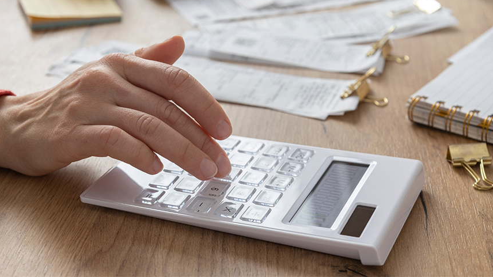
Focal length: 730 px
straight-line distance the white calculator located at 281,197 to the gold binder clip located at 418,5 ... 28 cm
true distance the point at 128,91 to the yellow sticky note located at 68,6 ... 21 cm
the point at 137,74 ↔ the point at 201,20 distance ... 18 cm
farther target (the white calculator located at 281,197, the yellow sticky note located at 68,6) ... The yellow sticky note
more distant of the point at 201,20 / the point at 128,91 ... The point at 201,20
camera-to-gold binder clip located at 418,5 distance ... 57 cm
